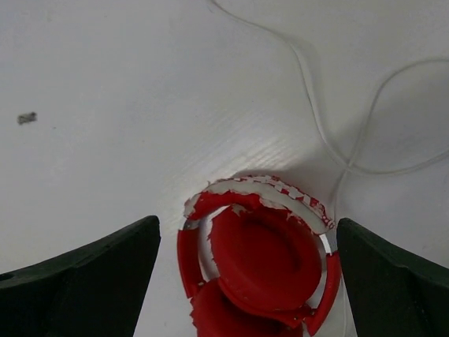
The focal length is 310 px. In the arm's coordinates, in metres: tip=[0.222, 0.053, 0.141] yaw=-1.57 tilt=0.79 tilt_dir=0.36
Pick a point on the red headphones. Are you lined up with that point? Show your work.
Red headphones: at (249, 313)
Where the gripper would land if lowered straight down: (288, 197)
Error right in the image ≈ -0.023 m
Error up in the image ≈ -0.087 m
Image right, in the arm's axes = (cos(yaw), sin(yaw)) = (cos(-1.57), sin(-1.57)) = (0.001, -1.000)
Image up, in the arm's axes = (-sin(yaw), cos(yaw)) = (1.000, 0.001)
Move = error right × image right + error up × image up = -0.023 × (0.001, -1.000) + (-0.087) × (1.000, 0.001) = (-0.087, 0.023) m
Goal = tip + move = (0.222, 0.053) + (-0.087, 0.023) = (0.135, 0.076) m
Distance to move = √((-0.087)² + 0.023²) = 0.090 m
Lined up (within 0.02 m)? 0.090 ≥ 0.02, so no
